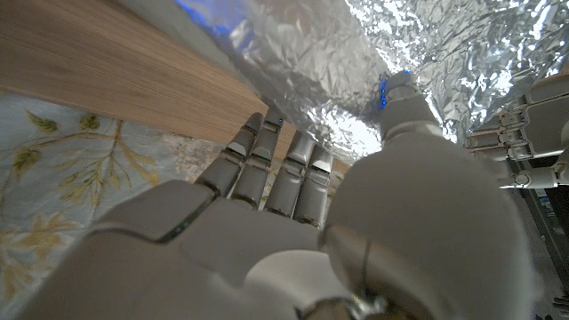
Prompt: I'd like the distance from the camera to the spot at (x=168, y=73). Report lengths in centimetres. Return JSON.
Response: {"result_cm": 26.8}

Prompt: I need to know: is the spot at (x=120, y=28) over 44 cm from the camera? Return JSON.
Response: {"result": false}

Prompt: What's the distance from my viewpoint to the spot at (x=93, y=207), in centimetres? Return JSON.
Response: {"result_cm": 29.0}

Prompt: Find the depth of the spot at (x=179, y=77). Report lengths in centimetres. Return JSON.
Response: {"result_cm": 27.6}

